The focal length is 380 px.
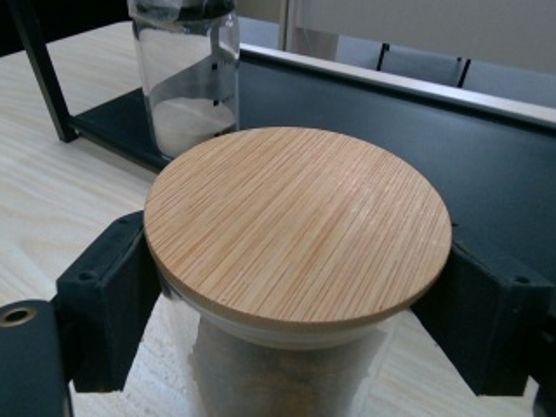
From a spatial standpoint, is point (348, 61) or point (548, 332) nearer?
point (548, 332)

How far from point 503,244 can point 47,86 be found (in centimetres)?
29.1

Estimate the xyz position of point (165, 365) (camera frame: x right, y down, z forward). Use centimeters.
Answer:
(-4.5, 6.3, 14.8)

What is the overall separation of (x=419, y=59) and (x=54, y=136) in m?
2.351

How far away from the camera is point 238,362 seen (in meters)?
0.069

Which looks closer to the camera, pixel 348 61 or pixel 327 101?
pixel 327 101

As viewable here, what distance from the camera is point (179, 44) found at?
0.617 ft

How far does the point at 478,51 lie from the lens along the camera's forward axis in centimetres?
138.8

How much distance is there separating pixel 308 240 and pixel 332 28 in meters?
1.695

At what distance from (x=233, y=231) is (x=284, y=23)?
1689 millimetres

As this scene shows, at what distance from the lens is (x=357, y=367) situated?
7.4 cm

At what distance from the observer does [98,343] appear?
60 mm

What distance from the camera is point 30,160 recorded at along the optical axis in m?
0.249

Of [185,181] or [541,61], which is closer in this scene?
[185,181]

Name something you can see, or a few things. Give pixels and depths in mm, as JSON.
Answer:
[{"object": "lid", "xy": [296, 223], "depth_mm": 70}]

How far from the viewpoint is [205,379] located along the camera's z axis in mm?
83

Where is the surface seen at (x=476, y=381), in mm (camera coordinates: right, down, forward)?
(36, 32, 73)

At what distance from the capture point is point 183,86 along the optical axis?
0.203 metres
